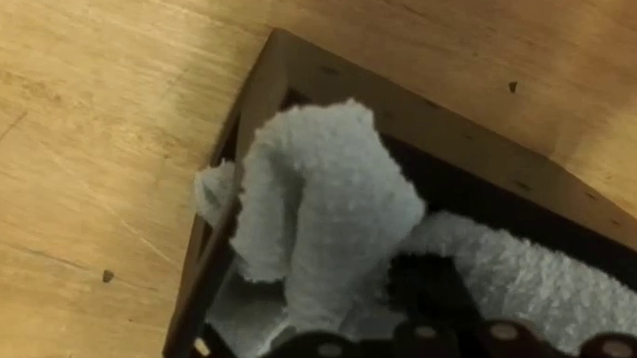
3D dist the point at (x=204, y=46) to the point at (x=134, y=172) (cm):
6
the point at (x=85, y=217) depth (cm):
29
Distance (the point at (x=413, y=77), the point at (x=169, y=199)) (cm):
12
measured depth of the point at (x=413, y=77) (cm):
29
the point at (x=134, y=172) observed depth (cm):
29
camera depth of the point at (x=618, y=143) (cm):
30
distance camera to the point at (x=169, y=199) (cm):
30
